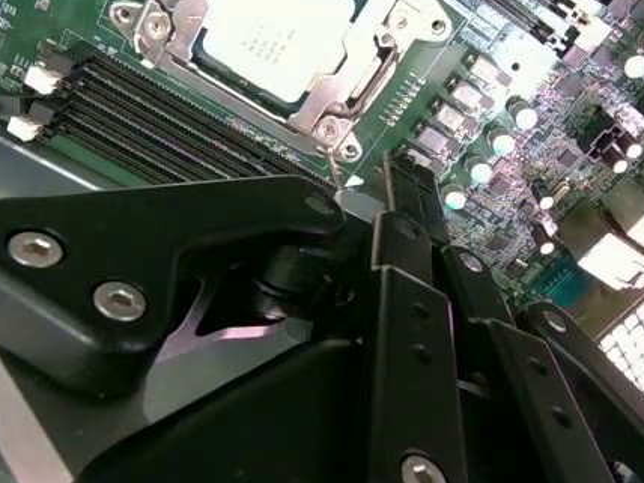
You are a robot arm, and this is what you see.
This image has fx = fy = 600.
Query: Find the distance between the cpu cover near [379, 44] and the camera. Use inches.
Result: 8.1 in or so.
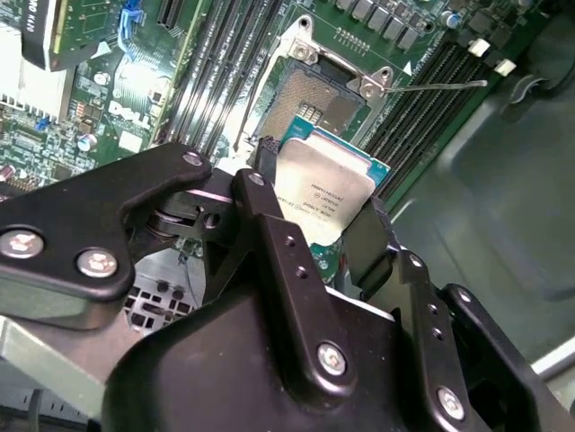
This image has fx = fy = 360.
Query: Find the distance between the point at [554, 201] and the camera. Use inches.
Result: 6.2 in or so.
